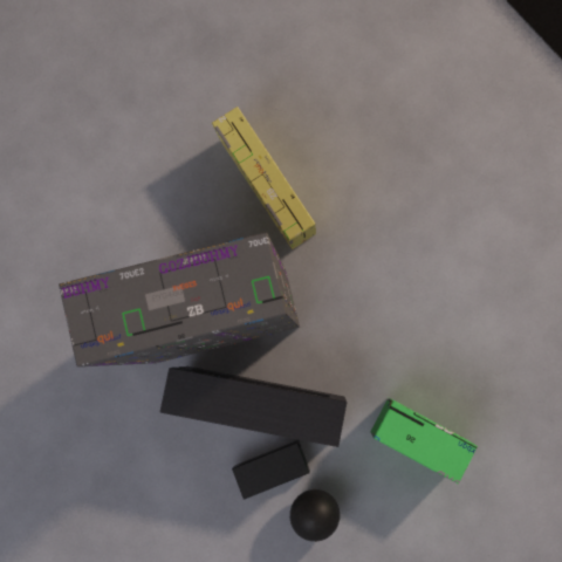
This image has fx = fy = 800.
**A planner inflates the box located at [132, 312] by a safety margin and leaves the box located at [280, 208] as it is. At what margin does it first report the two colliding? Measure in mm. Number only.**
18

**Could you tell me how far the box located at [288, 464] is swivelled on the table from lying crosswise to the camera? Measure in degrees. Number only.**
21

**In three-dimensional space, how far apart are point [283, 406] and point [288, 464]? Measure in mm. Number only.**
76

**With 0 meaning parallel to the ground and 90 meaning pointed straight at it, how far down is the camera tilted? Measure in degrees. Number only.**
84

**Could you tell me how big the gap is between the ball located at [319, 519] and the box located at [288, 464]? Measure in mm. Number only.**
11

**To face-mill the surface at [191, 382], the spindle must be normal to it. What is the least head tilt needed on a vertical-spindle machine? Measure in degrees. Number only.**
0

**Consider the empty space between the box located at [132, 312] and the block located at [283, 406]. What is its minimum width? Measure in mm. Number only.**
8

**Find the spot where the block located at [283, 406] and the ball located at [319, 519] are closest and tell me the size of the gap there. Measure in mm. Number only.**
41

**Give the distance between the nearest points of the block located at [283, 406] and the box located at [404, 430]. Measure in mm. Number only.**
25

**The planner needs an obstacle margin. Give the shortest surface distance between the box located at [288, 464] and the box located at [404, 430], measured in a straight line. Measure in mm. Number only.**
57

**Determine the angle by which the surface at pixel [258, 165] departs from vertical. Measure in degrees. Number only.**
90

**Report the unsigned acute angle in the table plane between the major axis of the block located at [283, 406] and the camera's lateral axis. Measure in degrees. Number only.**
11

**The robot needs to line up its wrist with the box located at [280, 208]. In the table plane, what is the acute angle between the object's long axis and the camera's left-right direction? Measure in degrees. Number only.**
57

